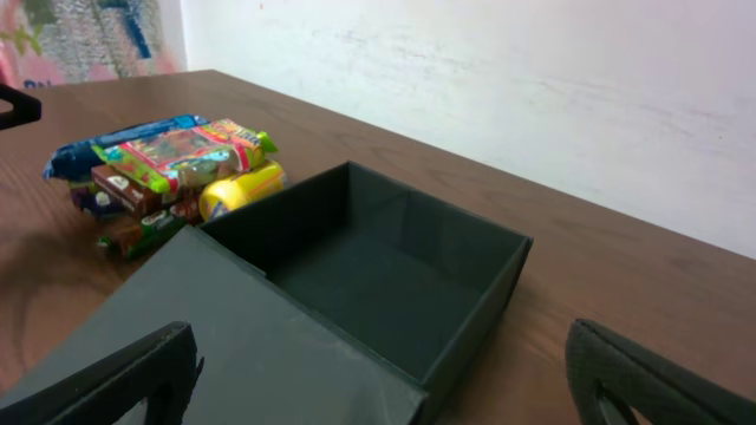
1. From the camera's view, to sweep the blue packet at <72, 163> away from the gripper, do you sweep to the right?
no
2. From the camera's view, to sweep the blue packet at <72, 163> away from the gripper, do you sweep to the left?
yes
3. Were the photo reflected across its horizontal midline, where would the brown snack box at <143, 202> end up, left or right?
left
